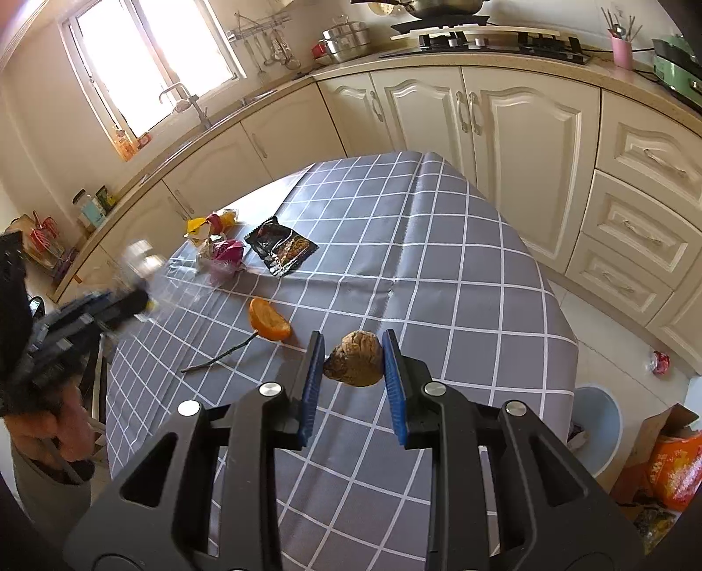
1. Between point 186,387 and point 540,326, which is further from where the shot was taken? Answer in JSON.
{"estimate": "point 186,387"}
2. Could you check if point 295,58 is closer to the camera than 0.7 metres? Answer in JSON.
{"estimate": false}
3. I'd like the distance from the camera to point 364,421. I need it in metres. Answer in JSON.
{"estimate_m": 0.156}
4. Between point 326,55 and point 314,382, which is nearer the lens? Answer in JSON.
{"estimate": "point 314,382"}
